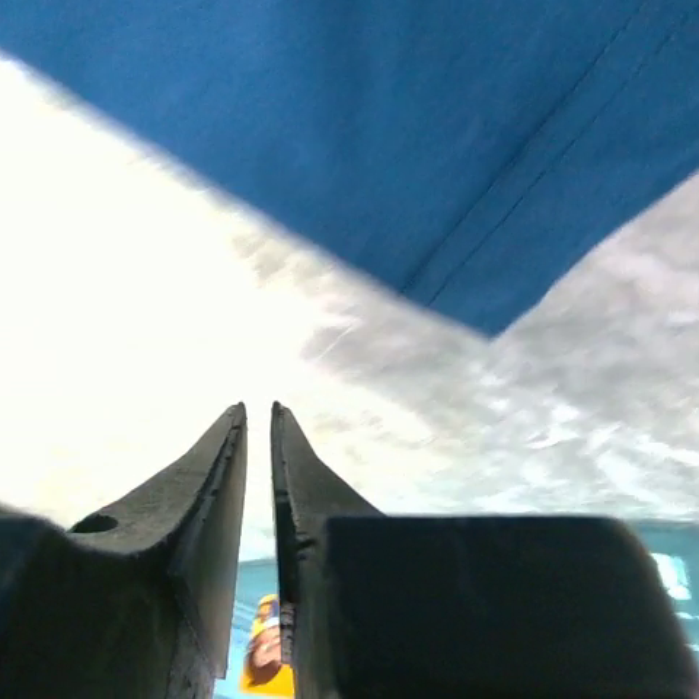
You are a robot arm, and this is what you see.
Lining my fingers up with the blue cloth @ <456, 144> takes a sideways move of 0.038m to the right.
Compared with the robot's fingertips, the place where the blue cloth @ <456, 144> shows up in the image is higher.
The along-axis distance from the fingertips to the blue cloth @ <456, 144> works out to 0.014m.
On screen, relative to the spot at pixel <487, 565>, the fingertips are higher.
